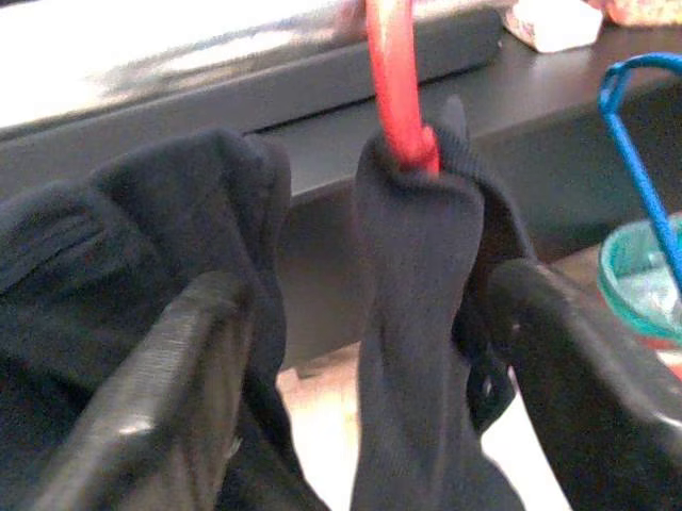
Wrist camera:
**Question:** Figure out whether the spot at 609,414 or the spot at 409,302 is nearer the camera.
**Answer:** The spot at 609,414.

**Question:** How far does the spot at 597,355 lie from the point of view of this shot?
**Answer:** About 2.5in.

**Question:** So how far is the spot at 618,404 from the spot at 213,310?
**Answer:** About 2.5in.

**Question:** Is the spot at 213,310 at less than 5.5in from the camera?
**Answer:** Yes.

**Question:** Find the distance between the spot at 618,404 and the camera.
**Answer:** About 2.3in.

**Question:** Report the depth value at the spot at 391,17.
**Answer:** About 3.2in.

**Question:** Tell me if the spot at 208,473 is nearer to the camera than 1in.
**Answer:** No.

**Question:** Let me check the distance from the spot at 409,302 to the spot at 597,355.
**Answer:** About 1.8in.

